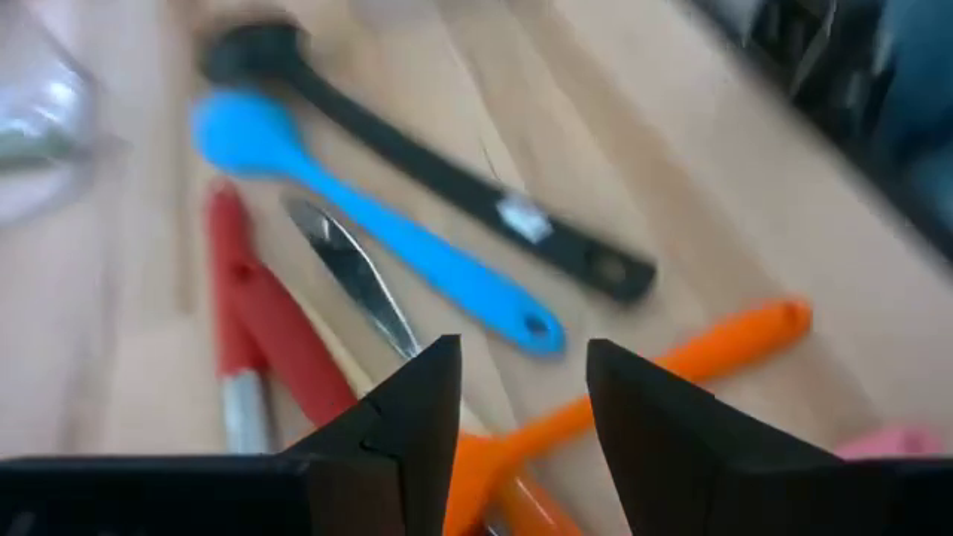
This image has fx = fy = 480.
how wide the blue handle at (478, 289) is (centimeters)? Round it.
It's about 2 cm across.
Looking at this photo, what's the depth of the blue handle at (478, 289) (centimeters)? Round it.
It's 21 cm away.
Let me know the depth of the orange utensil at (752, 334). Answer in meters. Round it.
The camera is 0.19 m from the orange utensil at (752, 334).
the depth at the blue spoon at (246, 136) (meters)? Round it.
It's about 0.29 m away.
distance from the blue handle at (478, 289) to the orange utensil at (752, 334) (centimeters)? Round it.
The distance is about 11 cm.
